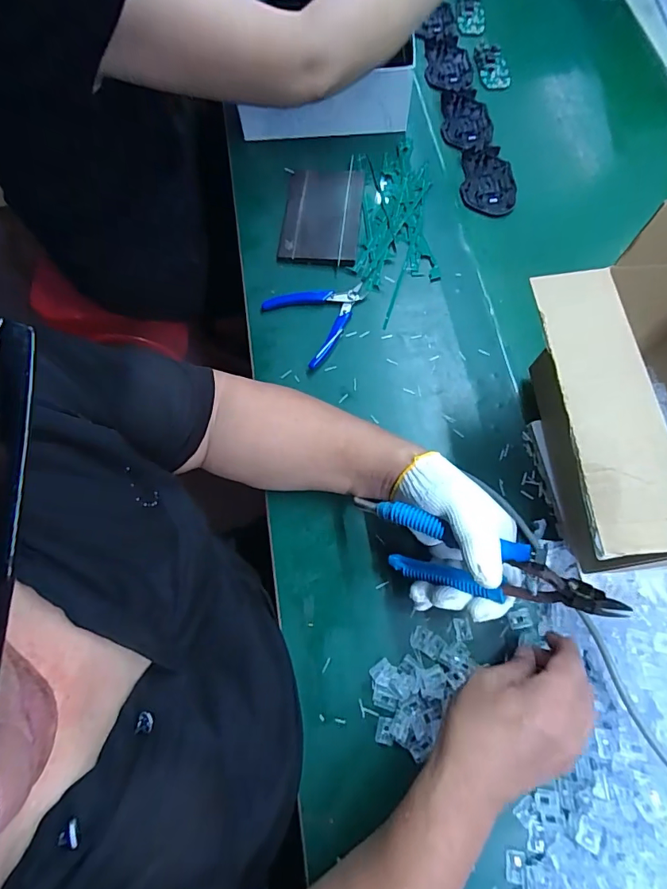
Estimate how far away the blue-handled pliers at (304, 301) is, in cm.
55.3
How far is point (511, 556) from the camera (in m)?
0.354
